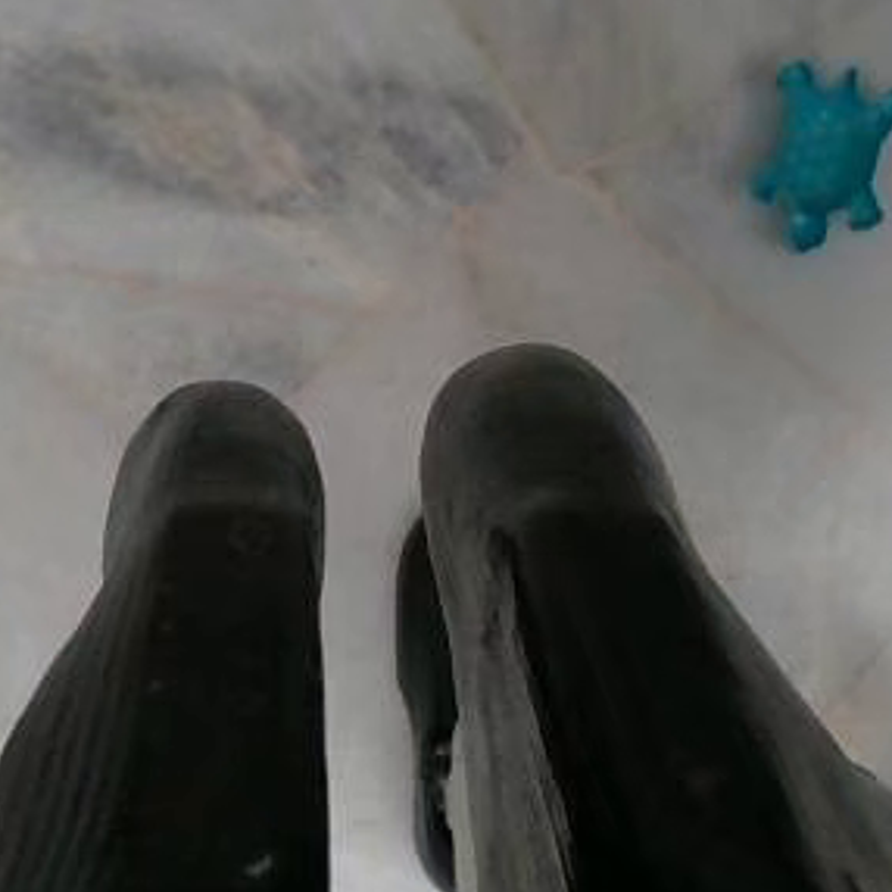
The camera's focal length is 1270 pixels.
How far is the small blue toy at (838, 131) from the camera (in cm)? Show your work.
Actual size ≈ 9.0 cm
Endpoints: (809, 247), (855, 69)
Size in pixels = √((855 - 809)² + (247 - 69)²) = 184 px
Depth = focal length × actual size / size in pixels = 1270 × 9.0 / 184 = 62.1 cm
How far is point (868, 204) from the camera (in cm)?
62.2
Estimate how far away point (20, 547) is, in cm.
65.4
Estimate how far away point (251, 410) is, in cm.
9.6
